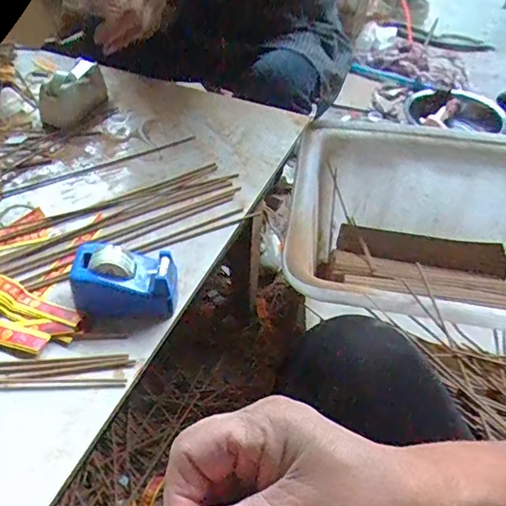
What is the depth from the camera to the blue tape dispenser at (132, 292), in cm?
47.4
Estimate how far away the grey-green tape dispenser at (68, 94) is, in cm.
73.6
